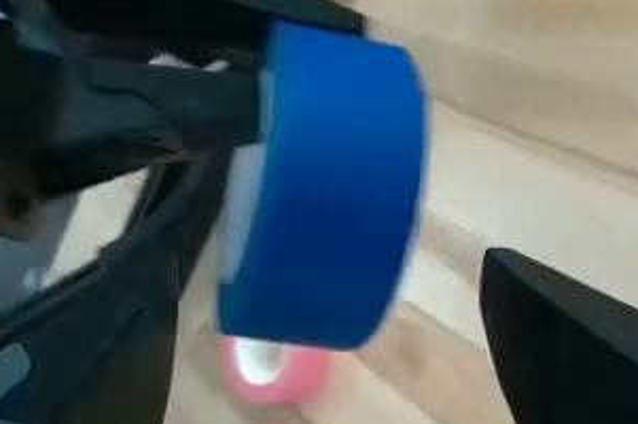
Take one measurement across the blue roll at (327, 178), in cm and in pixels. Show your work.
Physical size ≈ 5.2 cm
Edge pixels: (297, 344), (354, 36)
Size in pixels = √((354 - 297)² + (344 - 36)²) = 313 px
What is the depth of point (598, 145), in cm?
30.1
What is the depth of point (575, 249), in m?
0.297
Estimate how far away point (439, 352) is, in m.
0.331
